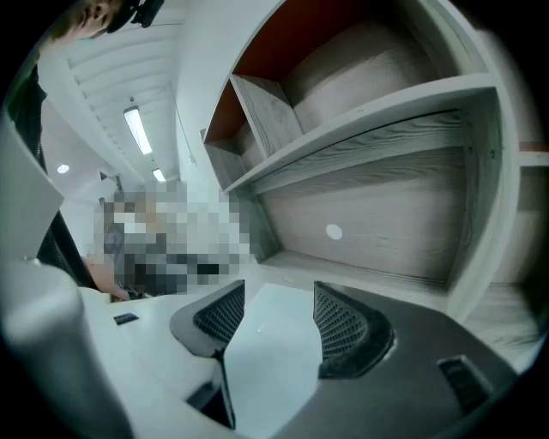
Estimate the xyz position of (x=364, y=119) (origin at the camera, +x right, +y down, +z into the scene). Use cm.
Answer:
(9.5, -10.6, 10.2)

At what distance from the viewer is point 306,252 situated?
1.584ft

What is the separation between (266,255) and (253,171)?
1.346 ft

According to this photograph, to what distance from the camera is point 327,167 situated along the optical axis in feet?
0.87

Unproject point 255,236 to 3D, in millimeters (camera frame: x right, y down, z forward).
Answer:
(-84, 73, 549)

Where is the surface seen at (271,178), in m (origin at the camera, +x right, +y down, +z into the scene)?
(-0.011, -0.133, 0.417)

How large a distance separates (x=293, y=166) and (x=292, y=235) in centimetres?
26.9

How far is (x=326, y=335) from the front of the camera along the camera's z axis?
7.9 centimetres

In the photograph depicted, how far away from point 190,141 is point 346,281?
1677 mm

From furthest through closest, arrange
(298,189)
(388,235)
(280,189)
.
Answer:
(280,189) → (298,189) → (388,235)

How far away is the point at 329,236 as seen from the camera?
36.7 centimetres

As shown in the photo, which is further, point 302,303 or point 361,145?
point 302,303

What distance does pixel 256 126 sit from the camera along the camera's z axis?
204 mm

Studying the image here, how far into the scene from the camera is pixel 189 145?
1.19 m

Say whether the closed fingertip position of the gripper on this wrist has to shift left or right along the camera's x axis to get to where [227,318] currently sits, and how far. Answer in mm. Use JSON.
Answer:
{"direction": "left", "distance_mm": 27}

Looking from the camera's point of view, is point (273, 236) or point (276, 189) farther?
point (273, 236)

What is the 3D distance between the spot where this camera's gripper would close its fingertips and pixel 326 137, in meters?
0.18

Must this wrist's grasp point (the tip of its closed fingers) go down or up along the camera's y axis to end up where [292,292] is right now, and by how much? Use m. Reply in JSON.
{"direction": "down", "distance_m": 0.120}

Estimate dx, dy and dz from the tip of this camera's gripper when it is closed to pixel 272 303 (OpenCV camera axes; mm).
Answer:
(1, 143, 167)

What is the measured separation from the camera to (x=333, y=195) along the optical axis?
0.989 ft

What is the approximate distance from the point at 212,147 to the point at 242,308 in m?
0.54

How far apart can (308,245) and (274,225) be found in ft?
0.56

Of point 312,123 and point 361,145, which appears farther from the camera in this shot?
point 312,123

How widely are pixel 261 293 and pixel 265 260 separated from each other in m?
0.26

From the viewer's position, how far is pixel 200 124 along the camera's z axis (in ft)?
2.40

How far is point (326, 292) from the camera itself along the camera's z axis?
89 millimetres

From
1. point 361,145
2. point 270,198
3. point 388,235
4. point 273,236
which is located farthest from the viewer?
point 273,236
